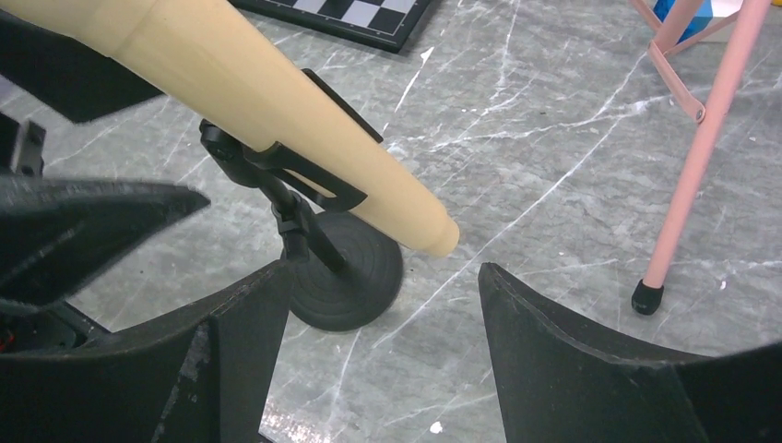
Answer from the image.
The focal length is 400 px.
**Along the direction of approach, how far does the pink tripod leg lie ahead of the tips?**
0.075m in the pointing direction.

**Is it a move to the right to line the TCP up with the pink tripod leg? Answer yes or no.**
Yes

